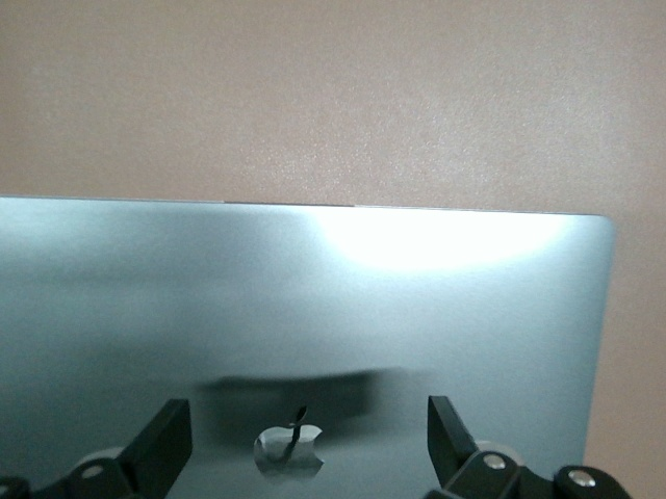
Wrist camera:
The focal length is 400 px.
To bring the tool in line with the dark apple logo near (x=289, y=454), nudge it left.
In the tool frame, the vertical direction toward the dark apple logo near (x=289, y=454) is down.
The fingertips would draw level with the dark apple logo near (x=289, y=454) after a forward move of 0.016 m.
